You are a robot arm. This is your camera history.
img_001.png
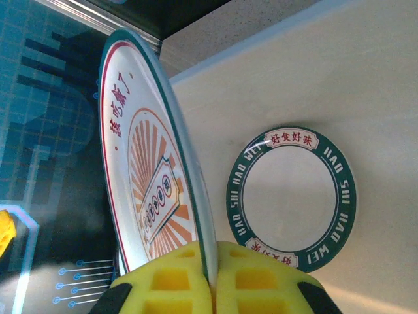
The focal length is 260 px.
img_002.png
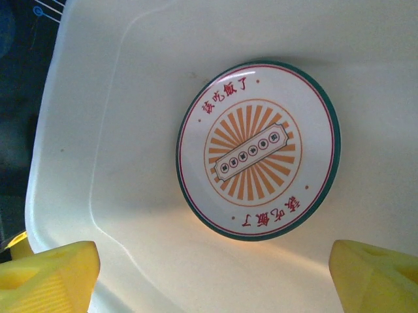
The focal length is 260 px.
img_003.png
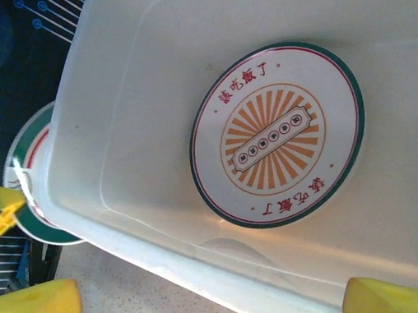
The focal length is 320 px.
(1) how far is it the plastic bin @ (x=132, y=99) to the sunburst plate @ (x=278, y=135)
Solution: 5.7 inches
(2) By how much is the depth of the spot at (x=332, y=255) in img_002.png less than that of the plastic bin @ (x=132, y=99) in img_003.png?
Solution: 8.8 inches
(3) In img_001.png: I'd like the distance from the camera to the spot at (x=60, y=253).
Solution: 25.2 inches
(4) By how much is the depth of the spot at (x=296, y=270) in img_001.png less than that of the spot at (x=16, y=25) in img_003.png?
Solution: 21.1 inches
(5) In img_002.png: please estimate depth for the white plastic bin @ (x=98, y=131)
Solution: 9.6 inches
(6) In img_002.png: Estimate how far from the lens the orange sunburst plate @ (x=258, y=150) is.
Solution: 10.2 inches
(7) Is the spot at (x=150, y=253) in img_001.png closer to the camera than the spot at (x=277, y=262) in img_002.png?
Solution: Yes
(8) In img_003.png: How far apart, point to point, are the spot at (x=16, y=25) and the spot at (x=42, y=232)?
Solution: 16.8 inches
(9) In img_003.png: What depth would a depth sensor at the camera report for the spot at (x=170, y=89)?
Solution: 13.7 inches
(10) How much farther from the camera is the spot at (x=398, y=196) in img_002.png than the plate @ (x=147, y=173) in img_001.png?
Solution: 1.9 inches
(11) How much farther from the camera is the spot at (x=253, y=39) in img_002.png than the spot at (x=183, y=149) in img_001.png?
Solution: 6.7 inches
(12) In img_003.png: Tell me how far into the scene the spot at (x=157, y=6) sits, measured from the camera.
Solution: 12.0 inches
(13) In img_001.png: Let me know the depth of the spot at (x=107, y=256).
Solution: 28.2 inches
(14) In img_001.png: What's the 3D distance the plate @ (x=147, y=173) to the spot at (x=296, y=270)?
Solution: 4.3 inches
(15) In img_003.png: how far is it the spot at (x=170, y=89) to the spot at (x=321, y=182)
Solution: 7.2 inches
